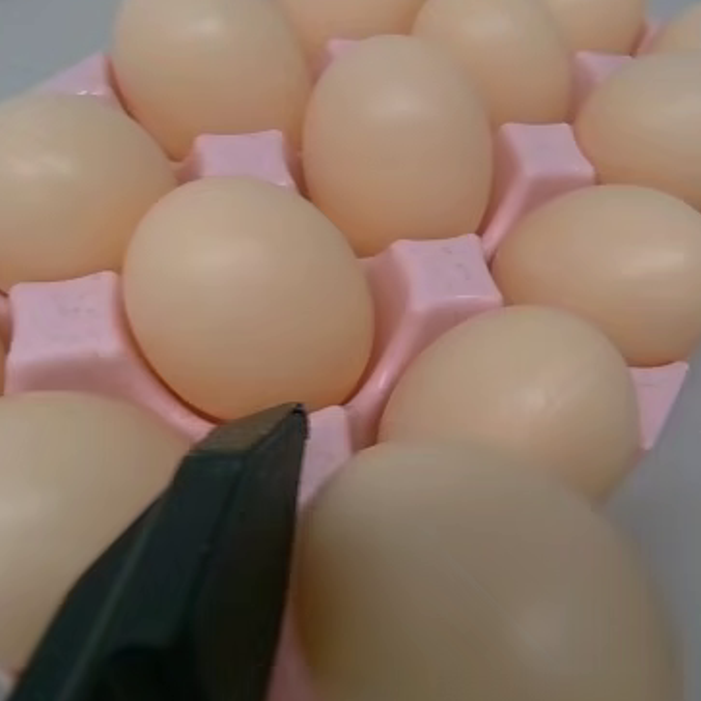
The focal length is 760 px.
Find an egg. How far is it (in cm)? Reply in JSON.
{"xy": [485, 628], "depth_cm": 7.8}
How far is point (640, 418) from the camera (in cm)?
12.7
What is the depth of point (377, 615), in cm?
8.2
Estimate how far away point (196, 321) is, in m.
0.113
